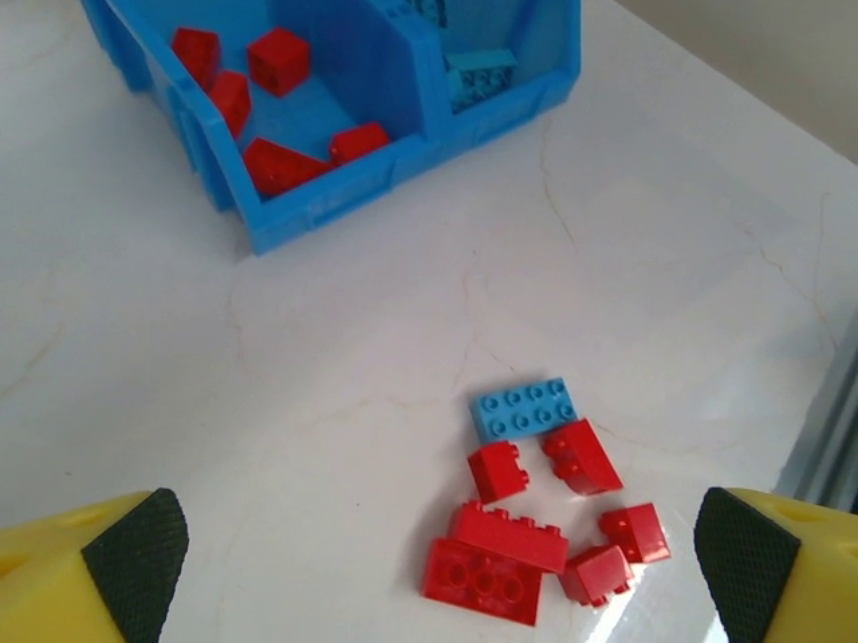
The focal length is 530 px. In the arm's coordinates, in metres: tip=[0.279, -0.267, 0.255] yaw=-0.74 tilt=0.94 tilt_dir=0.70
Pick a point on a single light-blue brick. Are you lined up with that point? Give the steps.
Single light-blue brick: at (527, 407)
Going straight down, the gripper lands at: (365, 572)
Offset right in the picture ≈ 0.098 m
Offset up in the picture ≈ 0.095 m
Picture right, in the arm's axes = (cos(yaw), sin(yaw)) = (cos(-0.74), sin(-0.74)) = (0.738, -0.674)
Picture up, in the arm's axes = (-sin(yaw), cos(yaw)) = (0.674, 0.738)
Move = offset right × picture right + offset up × picture up = 0.098 × (0.738, -0.674) + 0.095 × (0.674, 0.738) = (0.136, 0.004) m
New position = tip + move = (0.279, -0.267) + (0.136, 0.004) = (0.415, -0.263) m
Distance to move = √(0.136² + 0.004²) = 0.136 m
Lined up (within 0.02 m)? 0.136 ≥ 0.02, so no
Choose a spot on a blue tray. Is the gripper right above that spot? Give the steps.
Blue tray: at (335, 212)
Going straight down, the gripper lands at: (365, 572)
Offset right in the picture ≈ -0.034 m
Offset up in the picture ≈ 0.225 m
Picture right, in the arm's axes = (cos(yaw), sin(yaw)) = (cos(-0.74), sin(-0.74)) = (0.738, -0.674)
Picture up, in the arm's axes = (-sin(yaw), cos(yaw)) = (0.674, 0.738)
Move = offset right × picture right + offset up × picture up = -0.034 × (0.738, -0.674) + 0.225 × (0.674, 0.738) = (0.127, 0.189) m
New position = tip + move = (0.279, -0.267) + (0.127, 0.189) = (0.406, -0.078) m
Distance to move = √(0.127² + 0.189²) = 0.228 m
Lined up (within 0.02 m)? 0.228 ≥ 0.02, so no
